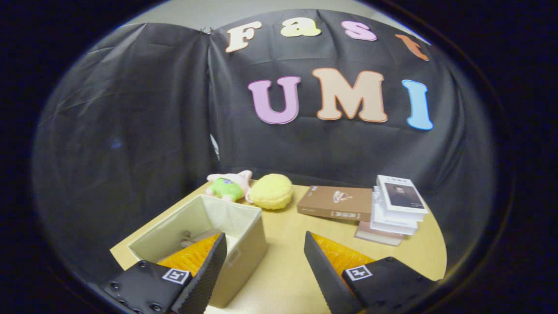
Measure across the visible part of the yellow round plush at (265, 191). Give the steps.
Physical size ≈ 15.7 cm
Edge pixels: (249, 191), (292, 191)
Size in the image = 292 − 249 = 43 px
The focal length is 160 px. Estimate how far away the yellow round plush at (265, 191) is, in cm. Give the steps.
Distance from the camera = focal length × physical size / size in the image = 160 × 15.7 / 43 = 58.4 cm
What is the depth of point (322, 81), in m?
0.631
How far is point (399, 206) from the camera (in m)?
0.355
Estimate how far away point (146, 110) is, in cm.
52.0
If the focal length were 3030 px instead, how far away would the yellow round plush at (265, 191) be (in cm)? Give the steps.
Distance from the camera = focal length × physical size / size in the image = 3030 × 15.7 / 43 = 1106.3 cm
